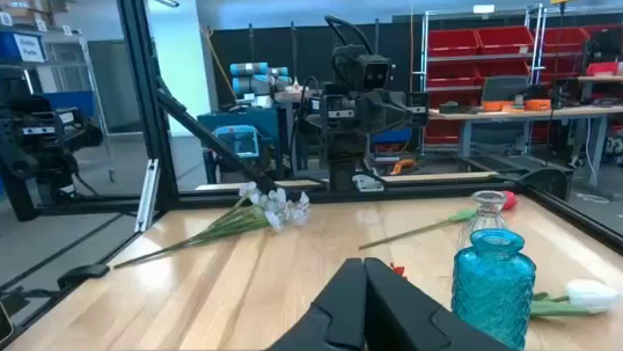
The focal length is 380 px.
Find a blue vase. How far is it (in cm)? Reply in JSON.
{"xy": [493, 270], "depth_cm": 24.6}
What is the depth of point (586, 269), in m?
0.470
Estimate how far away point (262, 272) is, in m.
0.504
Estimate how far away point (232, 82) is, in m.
2.735
